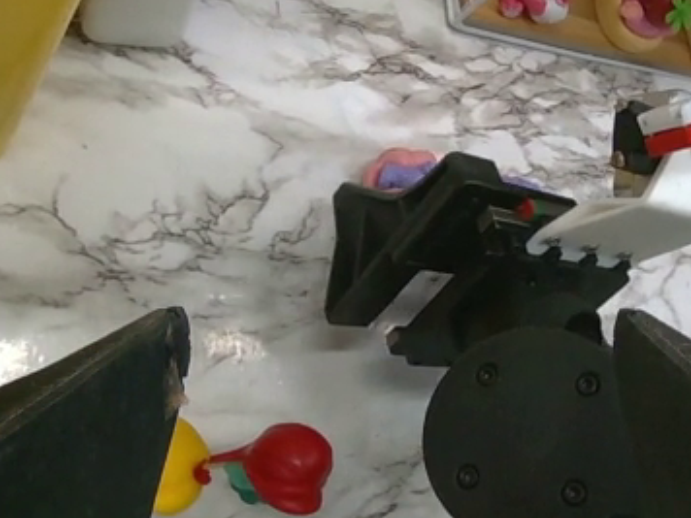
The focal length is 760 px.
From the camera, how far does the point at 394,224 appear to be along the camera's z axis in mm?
316

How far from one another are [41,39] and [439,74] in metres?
0.27

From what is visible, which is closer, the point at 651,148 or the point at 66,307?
the point at 651,148

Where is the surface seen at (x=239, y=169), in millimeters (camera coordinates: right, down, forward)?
(-51, -44, 376)

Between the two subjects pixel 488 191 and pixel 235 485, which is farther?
pixel 235 485

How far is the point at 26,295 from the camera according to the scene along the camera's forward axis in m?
0.33

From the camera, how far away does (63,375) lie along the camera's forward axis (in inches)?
4.46

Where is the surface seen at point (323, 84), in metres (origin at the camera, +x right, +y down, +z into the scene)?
(-0.011, -0.094, 0.407)

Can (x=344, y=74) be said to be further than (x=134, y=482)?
Yes

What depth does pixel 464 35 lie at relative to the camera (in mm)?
458

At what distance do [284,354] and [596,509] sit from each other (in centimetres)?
20.5

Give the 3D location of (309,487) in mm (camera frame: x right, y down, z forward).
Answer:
(-13, 88, 299)

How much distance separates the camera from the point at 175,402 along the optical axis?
0.15 m

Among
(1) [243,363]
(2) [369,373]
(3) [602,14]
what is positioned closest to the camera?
(1) [243,363]

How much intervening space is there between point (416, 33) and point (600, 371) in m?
0.30

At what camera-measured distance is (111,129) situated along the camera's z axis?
1.170 feet

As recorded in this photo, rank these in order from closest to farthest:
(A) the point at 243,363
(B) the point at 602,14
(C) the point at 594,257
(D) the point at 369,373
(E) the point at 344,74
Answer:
(C) the point at 594,257, (A) the point at 243,363, (D) the point at 369,373, (E) the point at 344,74, (B) the point at 602,14

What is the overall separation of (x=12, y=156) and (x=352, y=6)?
0.20m

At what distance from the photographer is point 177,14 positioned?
346 millimetres

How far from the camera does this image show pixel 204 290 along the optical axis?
355 mm

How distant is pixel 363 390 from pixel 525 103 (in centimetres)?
21.1

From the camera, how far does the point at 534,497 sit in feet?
0.61

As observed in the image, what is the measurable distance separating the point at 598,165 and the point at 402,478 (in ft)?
0.78
